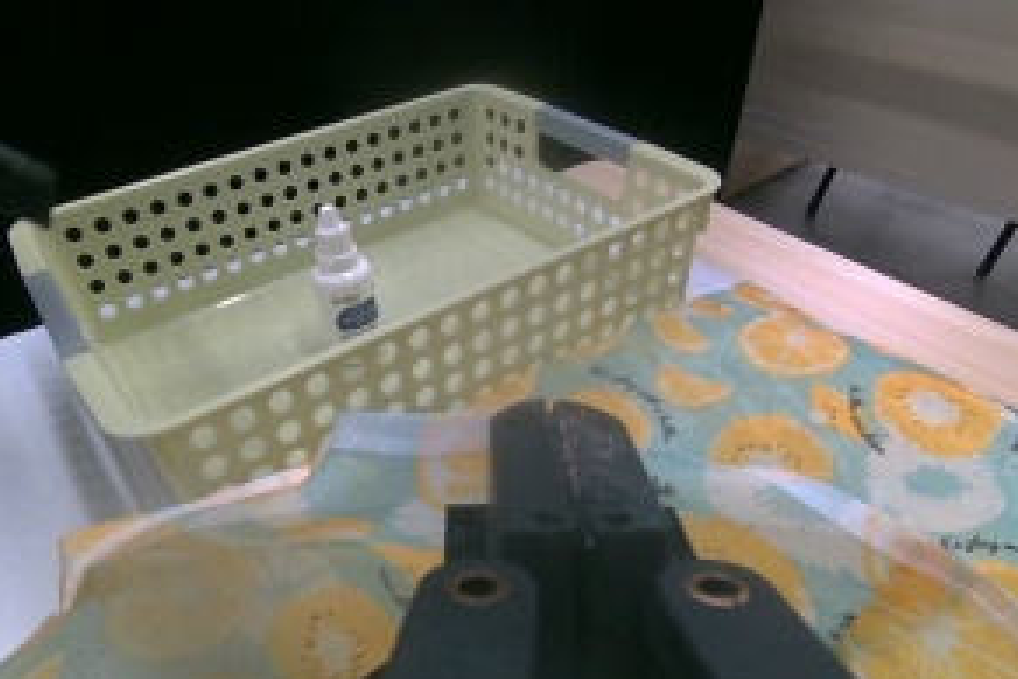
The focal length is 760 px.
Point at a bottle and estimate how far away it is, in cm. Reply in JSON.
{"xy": [341, 271], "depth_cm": 37.4}
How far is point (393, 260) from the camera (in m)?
0.488
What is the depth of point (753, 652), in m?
0.063
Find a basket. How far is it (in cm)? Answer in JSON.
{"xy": [449, 173], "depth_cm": 51.2}
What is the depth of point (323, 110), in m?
0.998
